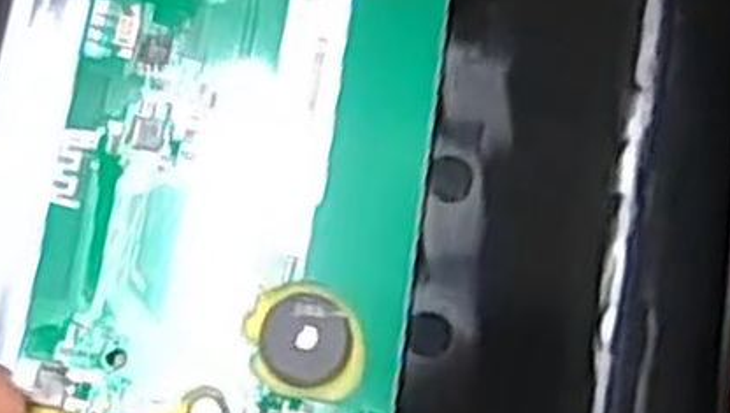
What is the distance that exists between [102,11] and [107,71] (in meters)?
0.011

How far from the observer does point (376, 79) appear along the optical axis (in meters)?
0.236

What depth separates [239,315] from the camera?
224 mm

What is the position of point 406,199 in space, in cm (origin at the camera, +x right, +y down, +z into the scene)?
(0.7, -0.1, 23.3)

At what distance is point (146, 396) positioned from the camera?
0.721 feet

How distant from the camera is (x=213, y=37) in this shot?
9.23 inches

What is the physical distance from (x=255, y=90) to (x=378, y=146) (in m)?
0.022

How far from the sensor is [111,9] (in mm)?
235

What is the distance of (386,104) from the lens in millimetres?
236

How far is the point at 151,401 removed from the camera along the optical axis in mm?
219

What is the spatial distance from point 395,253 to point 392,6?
42mm

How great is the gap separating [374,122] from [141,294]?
1.88 inches

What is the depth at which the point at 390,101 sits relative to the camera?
23.6cm

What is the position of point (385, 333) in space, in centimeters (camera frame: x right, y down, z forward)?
(0.3, 2.0, 22.6)

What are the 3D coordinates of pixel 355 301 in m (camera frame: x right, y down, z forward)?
(-0.002, 0.015, 0.227)

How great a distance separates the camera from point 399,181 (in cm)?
23.3
